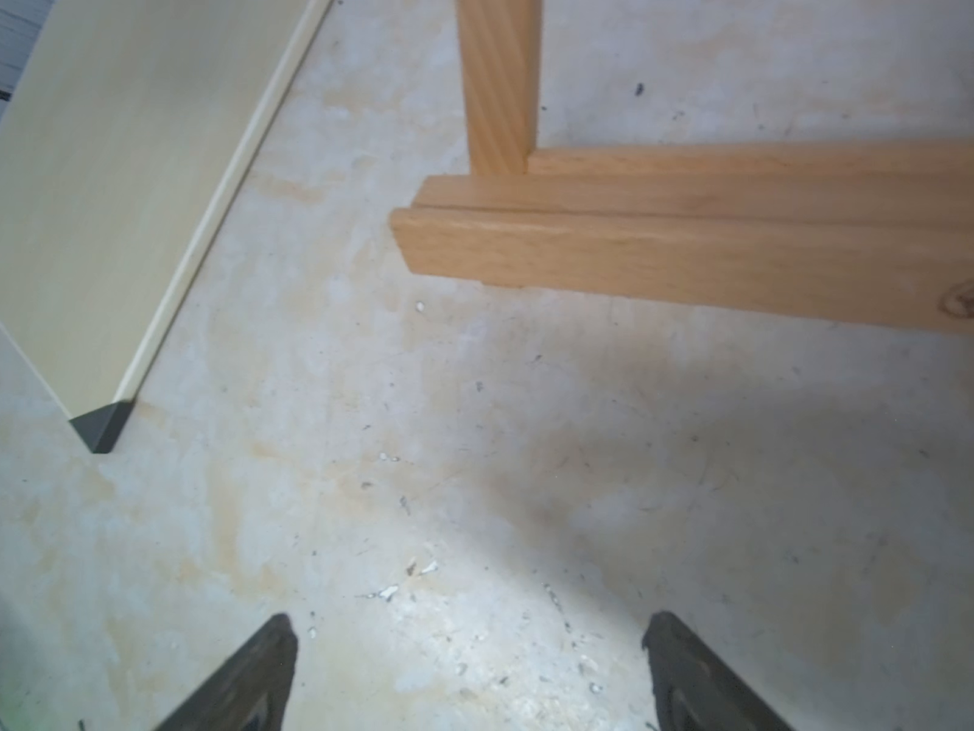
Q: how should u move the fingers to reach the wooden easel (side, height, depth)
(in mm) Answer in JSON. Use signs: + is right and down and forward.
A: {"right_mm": 88, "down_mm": -77, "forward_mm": 27}
